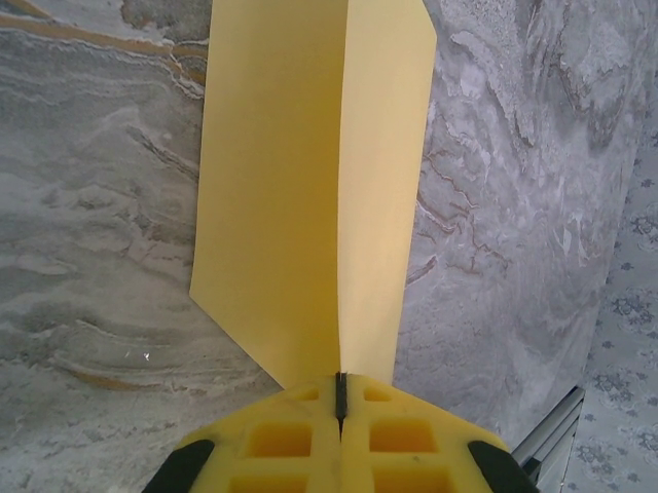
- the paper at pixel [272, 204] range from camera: 98 millimeters
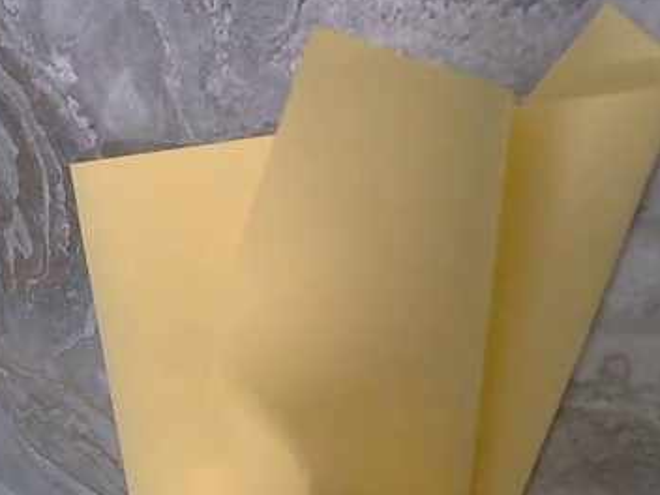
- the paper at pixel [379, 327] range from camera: 79 millimeters
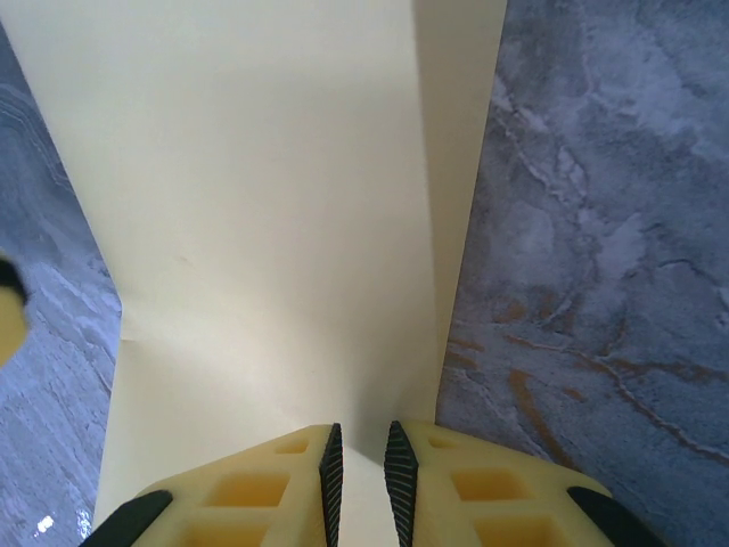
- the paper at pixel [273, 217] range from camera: 96 millimeters
